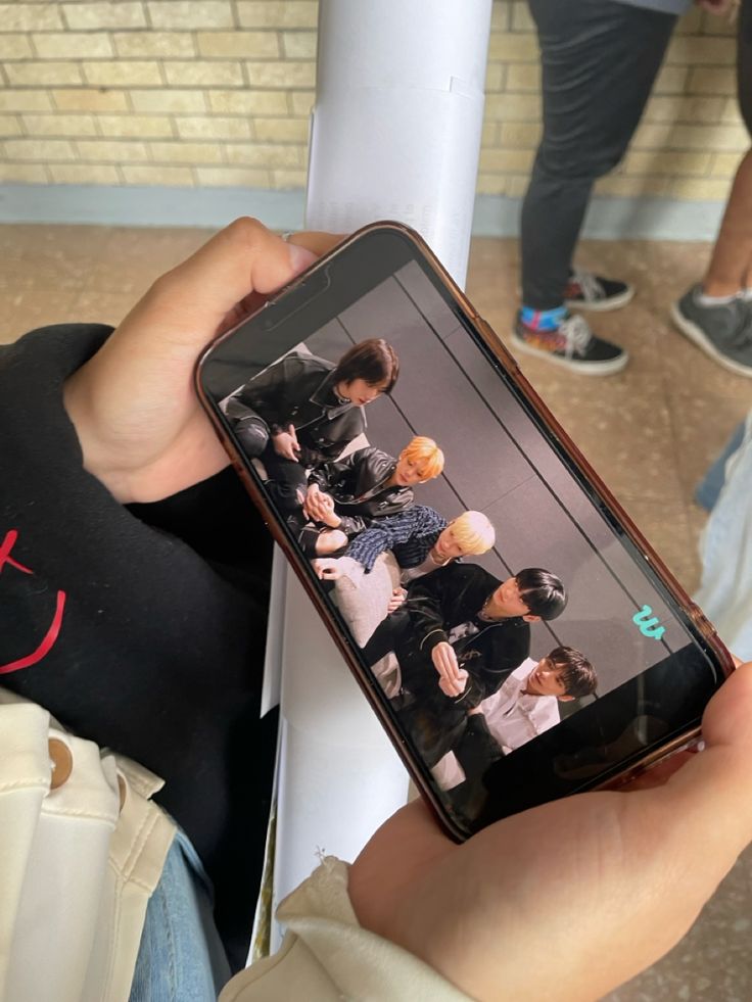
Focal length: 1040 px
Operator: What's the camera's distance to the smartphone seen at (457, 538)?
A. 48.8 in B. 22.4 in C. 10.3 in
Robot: C
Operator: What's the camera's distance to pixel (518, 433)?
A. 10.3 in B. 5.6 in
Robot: A
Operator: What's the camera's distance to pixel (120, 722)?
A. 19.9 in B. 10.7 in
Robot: B
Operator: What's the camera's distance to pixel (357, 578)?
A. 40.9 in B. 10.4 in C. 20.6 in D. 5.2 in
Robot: B
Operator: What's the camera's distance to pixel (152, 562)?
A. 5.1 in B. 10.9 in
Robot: B
